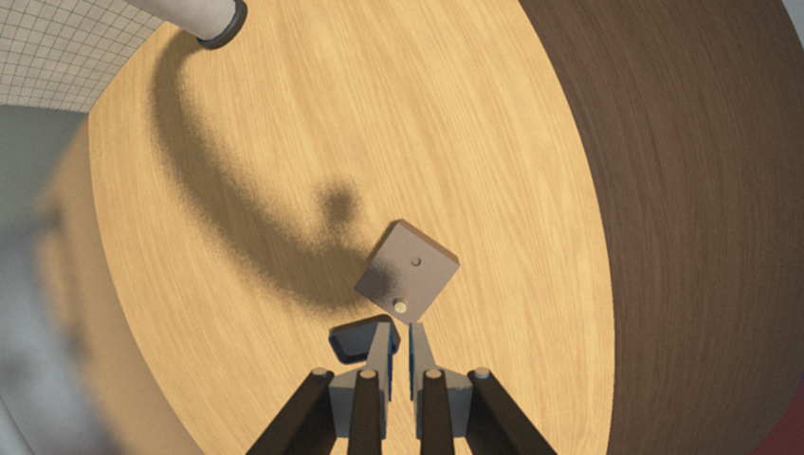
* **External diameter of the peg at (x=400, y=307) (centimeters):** 1.1 cm
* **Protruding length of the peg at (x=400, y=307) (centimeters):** 1.4 cm
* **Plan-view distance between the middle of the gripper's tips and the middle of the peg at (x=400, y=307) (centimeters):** 4.0 cm
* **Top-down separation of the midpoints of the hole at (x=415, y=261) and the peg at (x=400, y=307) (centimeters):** 4.3 cm
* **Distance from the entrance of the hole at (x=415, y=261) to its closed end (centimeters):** 0.6 cm
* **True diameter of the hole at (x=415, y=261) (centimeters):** 0.9 cm
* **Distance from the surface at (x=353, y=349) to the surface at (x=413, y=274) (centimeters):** 14.0 cm
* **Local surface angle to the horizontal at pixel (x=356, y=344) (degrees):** 0°
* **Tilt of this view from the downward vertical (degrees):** 10°
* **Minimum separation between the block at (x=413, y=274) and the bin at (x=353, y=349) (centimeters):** 2.0 cm
